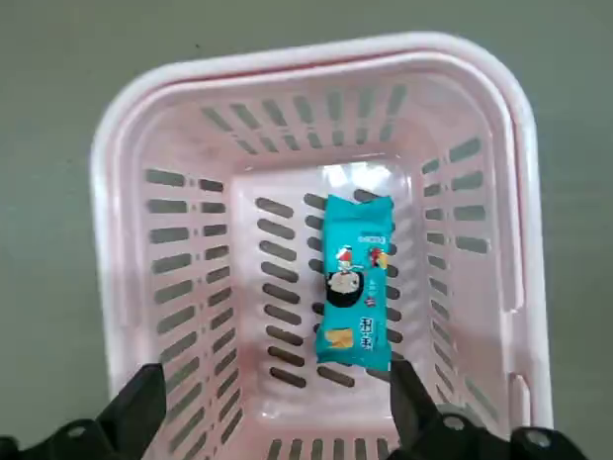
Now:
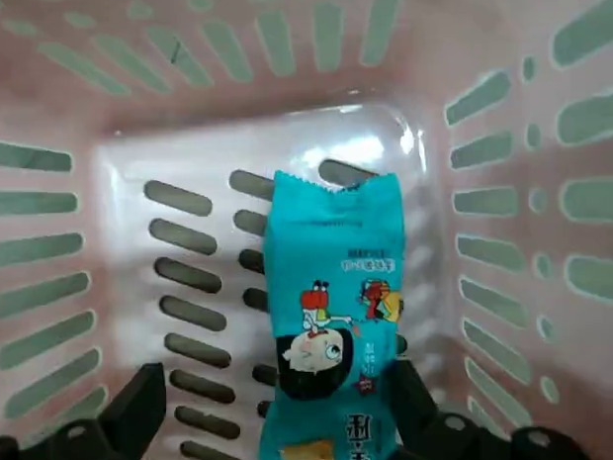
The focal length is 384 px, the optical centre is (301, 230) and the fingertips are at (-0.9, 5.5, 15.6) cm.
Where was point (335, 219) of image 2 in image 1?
[356, 217]
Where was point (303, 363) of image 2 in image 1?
[338, 288]
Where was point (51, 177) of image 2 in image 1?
[214, 194]
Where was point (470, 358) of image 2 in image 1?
[431, 296]
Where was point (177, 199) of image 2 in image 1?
[274, 208]
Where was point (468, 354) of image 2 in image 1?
[431, 294]
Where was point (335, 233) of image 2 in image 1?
[356, 224]
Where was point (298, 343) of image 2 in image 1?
[335, 277]
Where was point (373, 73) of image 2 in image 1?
[385, 146]
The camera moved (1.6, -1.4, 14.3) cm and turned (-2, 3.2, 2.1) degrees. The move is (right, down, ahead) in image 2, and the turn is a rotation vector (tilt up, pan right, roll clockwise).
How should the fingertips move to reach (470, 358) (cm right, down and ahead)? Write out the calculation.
In image 1: (431, 296)
Lens distortion: small
Corrected for the turn = (431, 296) rotated by (2, -3.2, -2.1) degrees = (409, 277)
Shift in y = 277 − 358 = -81 px
Pixels from centre = 277 − 230 = 47 px
Depth = (focal length × move down − pixels from centre × move ahead) / shift = (384 × (-1.4) − 47 × 14.3) / (-81) = (-537.6 − 672.1) / (-81) = -1209.7 / (-81) = 14.9 cm
Right of the camera = (x − centre x) × depth / focal length = (470 − 301) × 14.9 / 384 = 6.6 cm
Down from the camera = (y − centre y) × depth / focal length = (358 − 230) × 14.9 / 384 = 5.0 cm
Offset = (right, down, depth) − fingertips = (6.6, 5.0, 14.9) − (-0.9, 5.5, 15.6) = (7.5, -0.5, -0.7) cm
Would the fingertips close on that exact spot? no
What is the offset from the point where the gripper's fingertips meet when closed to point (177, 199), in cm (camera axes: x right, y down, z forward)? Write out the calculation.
In image 1: (274, 208)
Lens distortion: small
Corrected for the turn = (274, 208) rotated by (2, -3.2, -2.1) degrees = (251, 196)
Shift in x = 251 − 177 = 74 px
Pixels from centre = 251 − 301 = -50 px
Depth = (focal length × move right − pixels from centre × move ahead) / shift = (384 × 1.6 − (-50) × 14.3) / 74 = (614.4 − (-715)) / 74 = 1329.4 / 74 = 18.0 cm
Right of the camera = (x − centre x) × depth / focal length = (177 − 301) × 18.0 / 384 = -5.8 cm
Down from the camera = (y − centre y) × depth / focal length = (199 − 230) × 18.0 / 384 = -1.5 cm
Offset = (right, down, depth) − fingertips = (-5.8, -1.5, 18.0) − (-0.9, 5.5, 15.6) = (-4.9, -7.0, 2.4) cm
Would the fingertips close on that exact spot? no
